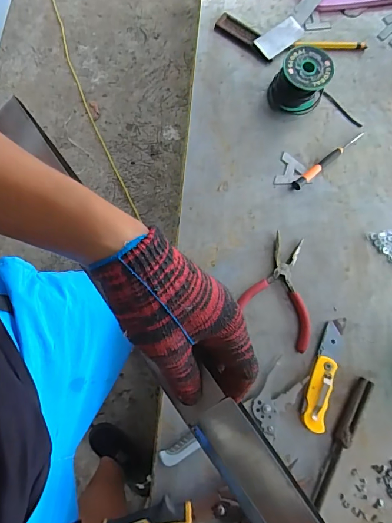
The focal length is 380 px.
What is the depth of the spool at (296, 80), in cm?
55.6
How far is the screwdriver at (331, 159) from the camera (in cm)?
55.7
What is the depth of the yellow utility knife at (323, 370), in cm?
48.3
